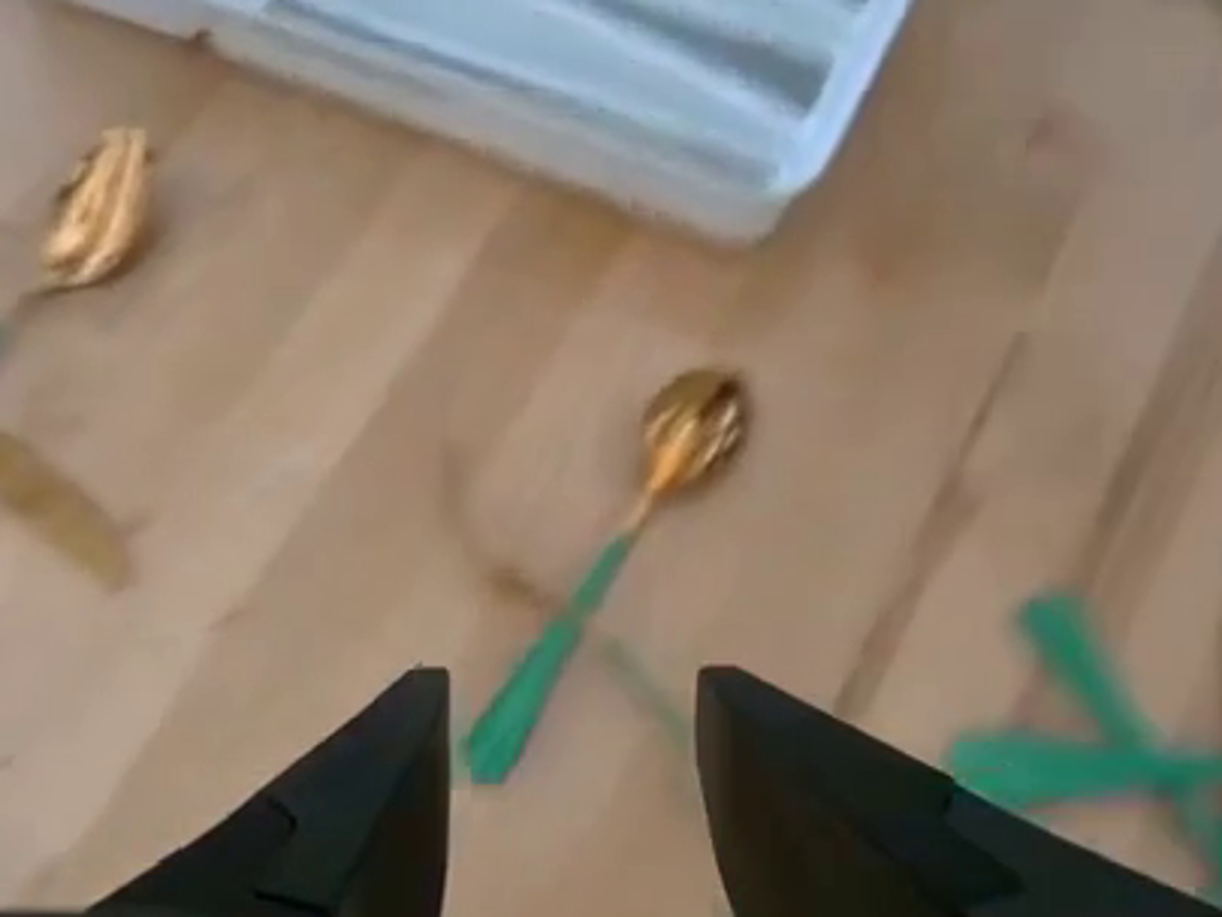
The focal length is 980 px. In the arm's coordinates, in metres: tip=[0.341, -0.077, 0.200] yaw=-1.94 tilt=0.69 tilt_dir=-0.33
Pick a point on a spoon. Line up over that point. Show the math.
Spoon: at (695, 414)
Where the gripper would land: (536, 832)
Error right in the picture ≈ 0.057 m
Error up in the picture ≈ 0.140 m
Picture right, in the arm's axes = (cos(yaw), sin(yaw)) = (cos(-1.94), sin(-1.94)) = (-0.361, -0.933)
Picture up, in the arm's axes = (-sin(yaw), cos(yaw)) = (0.933, -0.361)
Move = error right * picture right + error up * picture up = 0.057 * (-0.361, -0.933) + 0.140 * (0.933, -0.361) = (0.110, -0.104) m
New position = tip + move = (0.341, -0.077) + (0.110, -0.104) = (0.451, -0.181) m
Length of the move = sqrt(0.110^2 + (-0.104)^2) = 0.151 m
Lined up before moving (within 0.02 m)? 0.151 >= 0.02, so no
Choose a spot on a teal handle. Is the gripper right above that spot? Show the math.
Teal handle: at (493, 743)
Where the gripper would land: (536, 832)
Error right in the picture ≈ -0.014 m
Error up in the picture ≈ 0.027 m
Picture right, in the arm's axes = (cos(yaw), sin(yaw)) = (cos(-1.94), sin(-1.94)) = (-0.361, -0.933)
Picture up, in the arm's axes = (-sin(yaw), cos(yaw)) = (0.933, -0.361)
Move = error right * picture right + error up * picture up = -0.014 * (-0.361, -0.933) + 0.027 * (0.933, -0.361) = (0.030, 0.003) m
New position = tip + move = (0.341, -0.077) + (0.030, 0.003) = (0.371, -0.074) m
Length of the move = sqrt(0.030^2 + 0.003^2) = 0.030 m
Lined up (within 0.02 m)? 0.030 >= 0.02, so no
